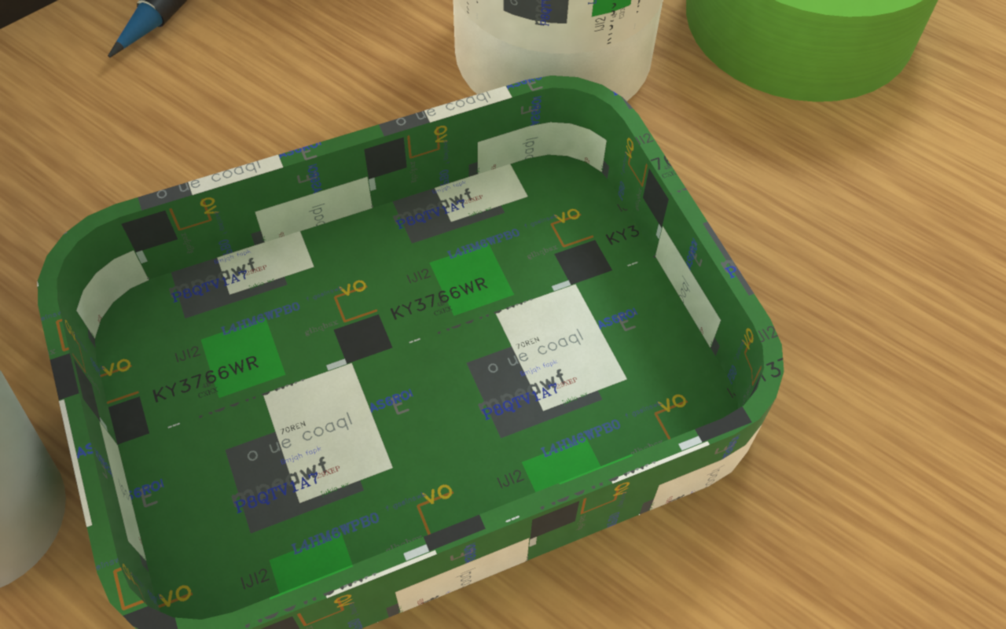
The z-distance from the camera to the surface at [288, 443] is 0.35 metres.
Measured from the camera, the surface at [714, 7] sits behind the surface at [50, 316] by 0.10 metres.
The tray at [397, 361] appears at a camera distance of 0.37 metres.
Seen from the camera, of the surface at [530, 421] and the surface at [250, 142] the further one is the surface at [250, 142].
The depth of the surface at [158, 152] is 0.43 metres.
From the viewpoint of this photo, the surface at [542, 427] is 0.36 metres away.
